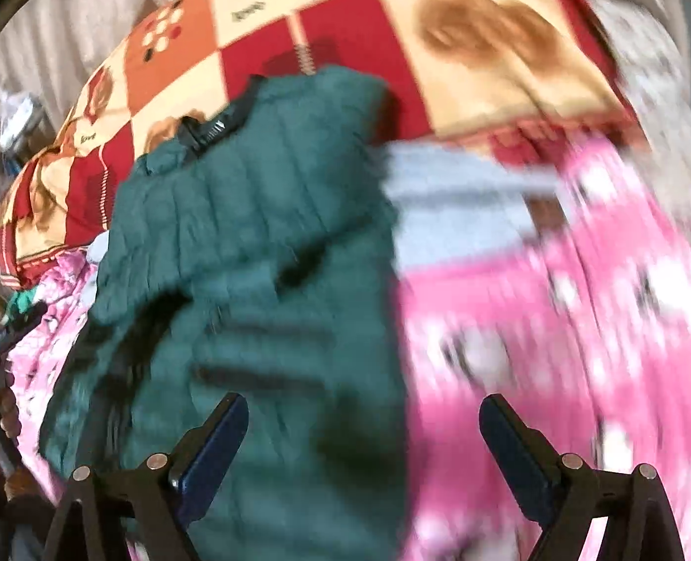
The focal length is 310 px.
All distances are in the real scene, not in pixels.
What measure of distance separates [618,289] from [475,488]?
0.172 m

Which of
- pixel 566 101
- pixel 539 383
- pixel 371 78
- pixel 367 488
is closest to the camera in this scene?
pixel 367 488

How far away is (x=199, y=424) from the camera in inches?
6.58

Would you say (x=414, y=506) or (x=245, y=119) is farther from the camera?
(x=245, y=119)

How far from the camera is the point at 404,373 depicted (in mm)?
183

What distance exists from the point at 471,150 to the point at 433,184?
0.079 m

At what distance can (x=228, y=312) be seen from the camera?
248 millimetres

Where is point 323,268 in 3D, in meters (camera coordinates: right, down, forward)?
(-0.019, -0.010, 0.268)

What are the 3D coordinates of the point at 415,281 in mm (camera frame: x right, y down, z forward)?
(62, 0, 265)

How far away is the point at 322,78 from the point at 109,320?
40.1cm

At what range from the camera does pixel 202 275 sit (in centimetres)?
26.7

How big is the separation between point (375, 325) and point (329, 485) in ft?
0.356

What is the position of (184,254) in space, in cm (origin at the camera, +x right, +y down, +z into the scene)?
(-16.4, -3.0, 28.1)

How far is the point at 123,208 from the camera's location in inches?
14.90

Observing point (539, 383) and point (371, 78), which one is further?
point (371, 78)

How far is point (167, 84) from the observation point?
1.355 feet

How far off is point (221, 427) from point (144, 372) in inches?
7.49

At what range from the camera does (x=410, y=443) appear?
0.163m

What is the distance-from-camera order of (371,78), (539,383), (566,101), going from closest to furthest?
(539,383) → (566,101) → (371,78)

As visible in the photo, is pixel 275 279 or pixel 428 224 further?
pixel 428 224

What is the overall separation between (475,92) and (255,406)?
0.390 m

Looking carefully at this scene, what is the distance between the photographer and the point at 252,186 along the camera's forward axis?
0.277m

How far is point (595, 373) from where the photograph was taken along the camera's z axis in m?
0.157
